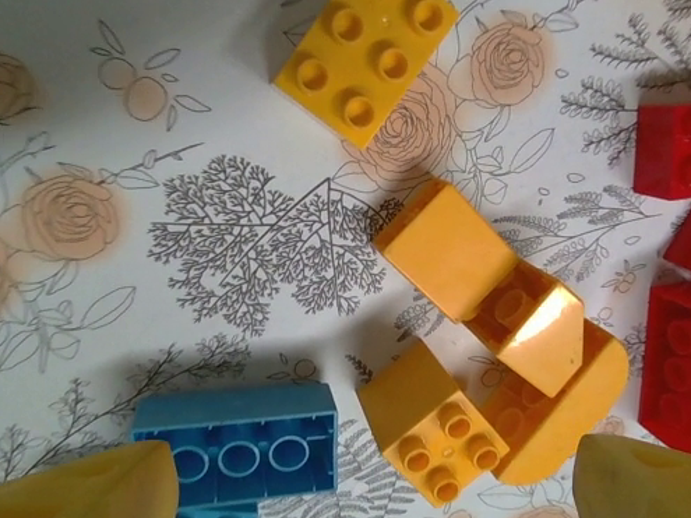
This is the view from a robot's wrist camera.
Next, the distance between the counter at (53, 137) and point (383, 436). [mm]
Around 134 millimetres.
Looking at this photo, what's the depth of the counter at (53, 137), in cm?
Around 16.1 centimetres.
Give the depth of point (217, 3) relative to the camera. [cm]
Around 15.9 centimetres.
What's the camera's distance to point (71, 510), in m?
Around 0.069 metres.
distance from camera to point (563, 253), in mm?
Around 201 millimetres.
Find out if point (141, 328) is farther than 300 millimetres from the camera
No.
